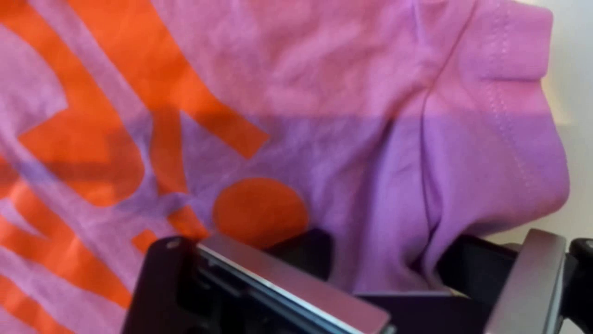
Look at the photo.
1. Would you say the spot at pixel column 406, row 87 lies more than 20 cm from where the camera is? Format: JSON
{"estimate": false}
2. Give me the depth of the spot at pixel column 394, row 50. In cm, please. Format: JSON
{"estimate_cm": 12.6}
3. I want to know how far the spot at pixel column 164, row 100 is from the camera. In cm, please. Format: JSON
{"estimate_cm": 12.5}
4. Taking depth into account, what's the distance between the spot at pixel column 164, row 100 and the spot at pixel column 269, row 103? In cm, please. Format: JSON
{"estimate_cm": 3.9}
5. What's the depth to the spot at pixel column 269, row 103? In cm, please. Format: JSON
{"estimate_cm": 12.5}
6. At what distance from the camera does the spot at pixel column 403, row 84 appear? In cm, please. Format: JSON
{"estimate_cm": 12.6}
